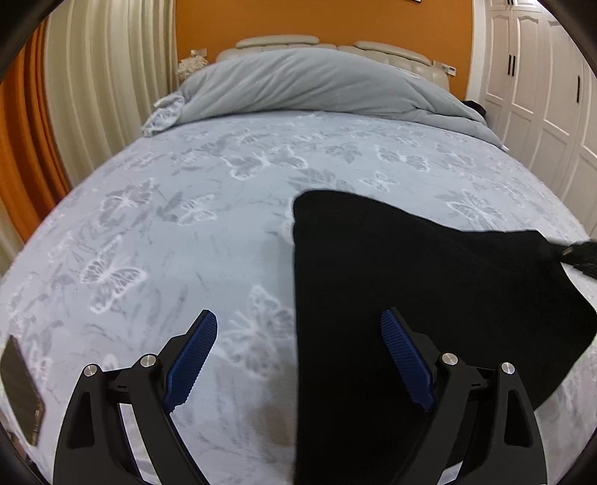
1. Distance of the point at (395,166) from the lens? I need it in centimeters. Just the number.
39.0
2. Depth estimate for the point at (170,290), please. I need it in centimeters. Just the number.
18.9
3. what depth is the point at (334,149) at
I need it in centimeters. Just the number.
43.7
